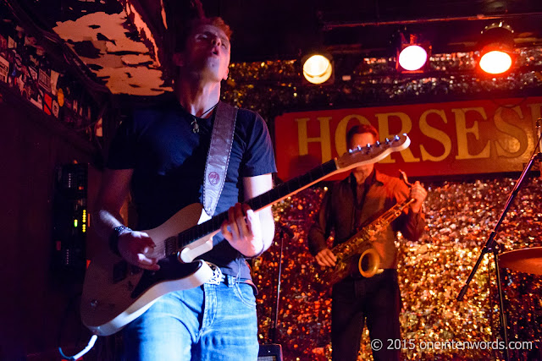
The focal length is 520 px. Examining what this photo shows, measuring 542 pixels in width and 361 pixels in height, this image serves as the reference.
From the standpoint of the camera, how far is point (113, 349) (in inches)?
79.8

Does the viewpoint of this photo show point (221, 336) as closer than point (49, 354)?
Yes

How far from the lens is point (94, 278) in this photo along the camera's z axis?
7.22ft

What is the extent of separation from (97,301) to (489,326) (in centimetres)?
486

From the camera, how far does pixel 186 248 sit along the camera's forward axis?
6.44 feet

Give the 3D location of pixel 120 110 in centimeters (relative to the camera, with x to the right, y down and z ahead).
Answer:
(-166, -77, 573)

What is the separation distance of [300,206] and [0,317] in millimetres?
3566

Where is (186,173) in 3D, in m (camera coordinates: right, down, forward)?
(-0.35, -0.03, 2.15)

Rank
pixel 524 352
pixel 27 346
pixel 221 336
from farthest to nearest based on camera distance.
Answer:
pixel 524 352
pixel 27 346
pixel 221 336

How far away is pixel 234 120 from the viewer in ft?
7.58

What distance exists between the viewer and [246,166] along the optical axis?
2.26 meters

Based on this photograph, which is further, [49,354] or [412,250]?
[412,250]

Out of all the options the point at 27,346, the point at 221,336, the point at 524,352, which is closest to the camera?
the point at 221,336

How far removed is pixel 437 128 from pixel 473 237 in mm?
1309

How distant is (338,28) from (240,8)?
1125 millimetres

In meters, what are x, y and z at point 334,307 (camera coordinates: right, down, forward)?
(0.54, 1.07, 4.40)

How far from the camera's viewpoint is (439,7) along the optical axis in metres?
5.71

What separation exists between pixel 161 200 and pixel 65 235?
2.46 meters

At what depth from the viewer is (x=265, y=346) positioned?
11.7 ft

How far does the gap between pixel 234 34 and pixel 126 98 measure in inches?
57.3

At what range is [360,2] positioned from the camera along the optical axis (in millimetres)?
5676

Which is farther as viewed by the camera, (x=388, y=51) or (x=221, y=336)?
(x=388, y=51)

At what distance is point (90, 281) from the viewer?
7.24 feet
